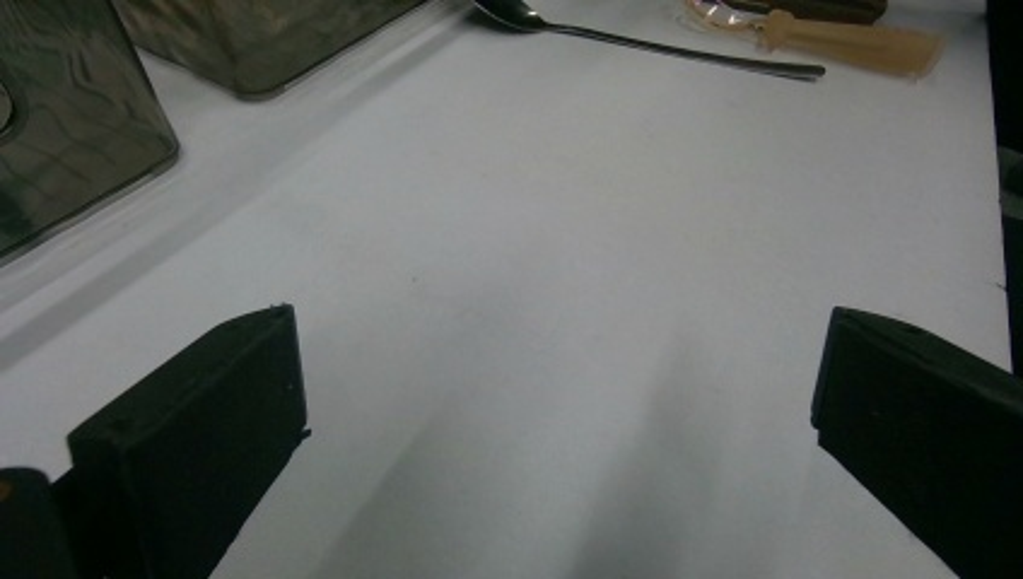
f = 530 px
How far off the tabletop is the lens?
0.125 m.
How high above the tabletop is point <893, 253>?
0.000 m.
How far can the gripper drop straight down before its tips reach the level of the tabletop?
0.031 m.
